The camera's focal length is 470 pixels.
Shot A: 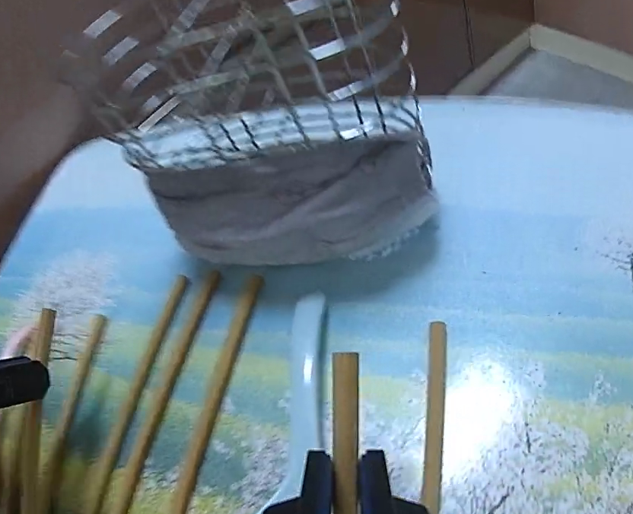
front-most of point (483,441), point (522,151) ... point (483,441)
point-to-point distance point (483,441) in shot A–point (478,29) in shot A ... 89 cm
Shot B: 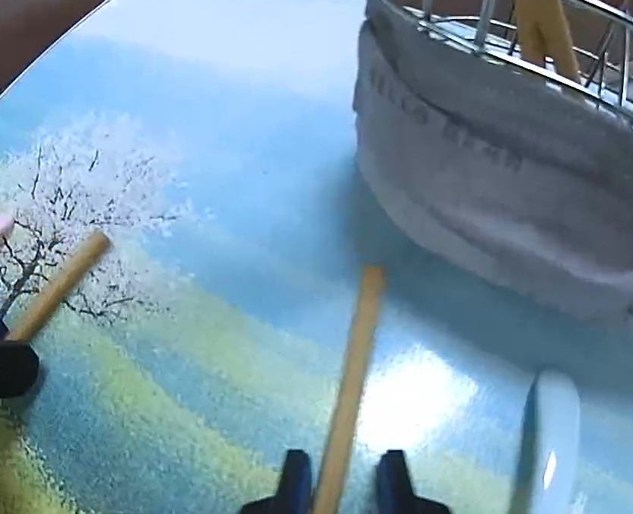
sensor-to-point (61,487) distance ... 12 cm
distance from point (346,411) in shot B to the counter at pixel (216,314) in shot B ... 5 cm
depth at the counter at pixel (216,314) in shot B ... 14 cm
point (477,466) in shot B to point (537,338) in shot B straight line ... 5 cm
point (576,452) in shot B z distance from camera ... 11 cm
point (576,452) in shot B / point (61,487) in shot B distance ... 16 cm
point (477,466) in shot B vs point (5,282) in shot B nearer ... point (477,466) in shot B
